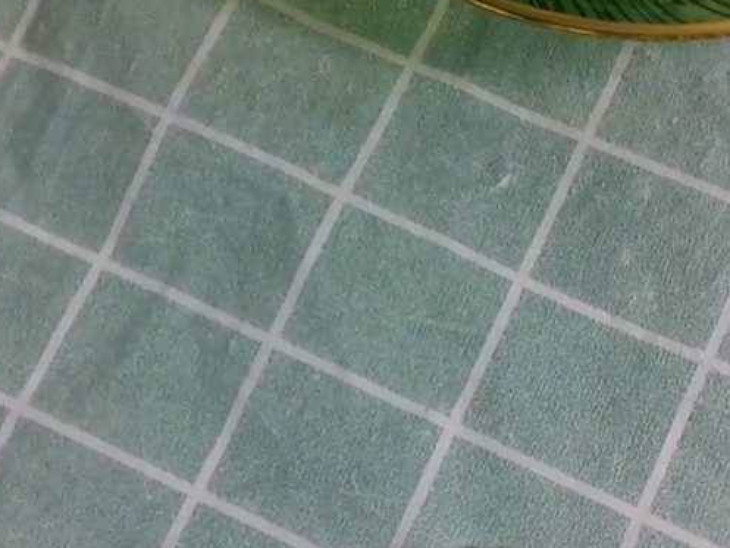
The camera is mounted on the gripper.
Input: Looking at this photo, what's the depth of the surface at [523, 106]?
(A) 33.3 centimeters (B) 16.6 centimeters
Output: A
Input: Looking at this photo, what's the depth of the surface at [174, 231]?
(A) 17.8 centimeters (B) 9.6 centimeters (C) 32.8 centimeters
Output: C
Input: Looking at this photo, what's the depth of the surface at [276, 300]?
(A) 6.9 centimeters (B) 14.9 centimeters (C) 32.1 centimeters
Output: C
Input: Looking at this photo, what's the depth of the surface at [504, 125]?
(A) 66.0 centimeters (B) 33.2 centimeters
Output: B
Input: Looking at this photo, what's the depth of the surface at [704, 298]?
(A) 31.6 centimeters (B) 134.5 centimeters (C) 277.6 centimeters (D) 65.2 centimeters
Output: A
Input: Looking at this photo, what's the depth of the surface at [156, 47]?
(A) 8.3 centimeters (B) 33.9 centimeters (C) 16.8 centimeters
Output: B
